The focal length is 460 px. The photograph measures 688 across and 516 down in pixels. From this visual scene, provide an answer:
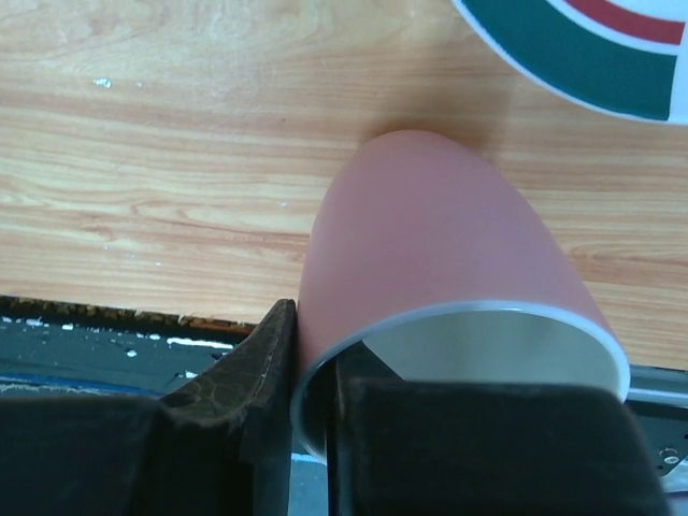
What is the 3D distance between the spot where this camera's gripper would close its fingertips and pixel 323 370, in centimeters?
6.1

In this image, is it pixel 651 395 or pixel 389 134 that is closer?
pixel 389 134

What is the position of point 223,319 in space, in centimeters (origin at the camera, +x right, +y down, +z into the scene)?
(-7.2, 3.7, 27.3)

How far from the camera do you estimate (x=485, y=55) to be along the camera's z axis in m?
0.170

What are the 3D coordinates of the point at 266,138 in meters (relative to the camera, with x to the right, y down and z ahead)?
(-0.034, -0.052, 0.198)

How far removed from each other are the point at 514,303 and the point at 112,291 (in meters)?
0.245

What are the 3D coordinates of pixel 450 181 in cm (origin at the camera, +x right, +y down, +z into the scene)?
(2.9, -2.1, 12.5)

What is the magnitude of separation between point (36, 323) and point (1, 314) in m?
0.025

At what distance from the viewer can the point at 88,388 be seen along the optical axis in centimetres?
32.8

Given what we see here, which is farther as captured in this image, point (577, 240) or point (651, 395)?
point (651, 395)

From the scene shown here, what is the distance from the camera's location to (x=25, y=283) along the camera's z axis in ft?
0.880

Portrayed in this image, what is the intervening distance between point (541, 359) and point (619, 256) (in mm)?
117

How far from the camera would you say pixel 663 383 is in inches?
10.93

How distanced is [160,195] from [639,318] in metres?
0.253

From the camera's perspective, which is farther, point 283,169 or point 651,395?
point 651,395

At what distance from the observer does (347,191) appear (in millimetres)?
143

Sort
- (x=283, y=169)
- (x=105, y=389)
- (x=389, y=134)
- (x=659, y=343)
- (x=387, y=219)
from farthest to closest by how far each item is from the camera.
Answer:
(x=105, y=389) > (x=659, y=343) > (x=283, y=169) > (x=389, y=134) > (x=387, y=219)

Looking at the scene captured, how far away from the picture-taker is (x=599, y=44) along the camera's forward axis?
0.139 metres

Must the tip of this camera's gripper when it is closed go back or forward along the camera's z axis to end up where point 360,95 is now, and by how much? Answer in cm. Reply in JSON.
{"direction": "forward", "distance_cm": 3.4}

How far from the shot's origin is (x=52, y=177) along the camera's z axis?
21.9 centimetres

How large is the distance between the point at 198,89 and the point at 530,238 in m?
0.145

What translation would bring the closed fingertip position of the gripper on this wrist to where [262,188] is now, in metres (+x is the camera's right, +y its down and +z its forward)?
(-0.028, -0.049, 0.065)

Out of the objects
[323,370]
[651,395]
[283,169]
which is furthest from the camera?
[651,395]

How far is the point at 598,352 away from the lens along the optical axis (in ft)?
0.354

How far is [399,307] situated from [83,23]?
172 millimetres

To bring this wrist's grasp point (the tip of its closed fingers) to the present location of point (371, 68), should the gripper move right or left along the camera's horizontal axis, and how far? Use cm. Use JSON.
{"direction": "right", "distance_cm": 2.1}

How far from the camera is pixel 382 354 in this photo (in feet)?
0.536
